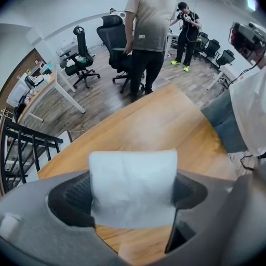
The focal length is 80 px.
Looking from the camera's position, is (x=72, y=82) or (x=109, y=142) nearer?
(x=109, y=142)

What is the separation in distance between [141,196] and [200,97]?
2106mm

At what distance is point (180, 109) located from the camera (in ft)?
1.152

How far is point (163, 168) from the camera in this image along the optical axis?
7.0 centimetres

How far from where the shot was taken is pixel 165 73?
1534 mm

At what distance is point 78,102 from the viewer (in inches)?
52.38

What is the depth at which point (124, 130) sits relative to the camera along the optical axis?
12.86 inches

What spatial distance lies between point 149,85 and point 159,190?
1.404 meters

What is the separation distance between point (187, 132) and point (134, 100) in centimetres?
110.8

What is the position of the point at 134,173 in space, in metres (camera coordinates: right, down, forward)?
(0.001, 0.038, 0.068)

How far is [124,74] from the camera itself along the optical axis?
1480 millimetres

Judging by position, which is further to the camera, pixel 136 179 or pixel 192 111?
pixel 192 111

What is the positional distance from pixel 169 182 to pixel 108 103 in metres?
1.413

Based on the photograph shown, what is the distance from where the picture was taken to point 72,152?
0.996 feet

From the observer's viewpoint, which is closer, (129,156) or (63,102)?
(129,156)

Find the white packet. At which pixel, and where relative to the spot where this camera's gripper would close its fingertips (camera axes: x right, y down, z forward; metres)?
[132,176], offset (-0.009, -0.011, -0.043)

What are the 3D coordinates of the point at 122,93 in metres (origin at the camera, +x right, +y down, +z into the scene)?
(-0.203, -0.723, 1.331)

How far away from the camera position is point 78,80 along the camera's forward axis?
135.2 cm
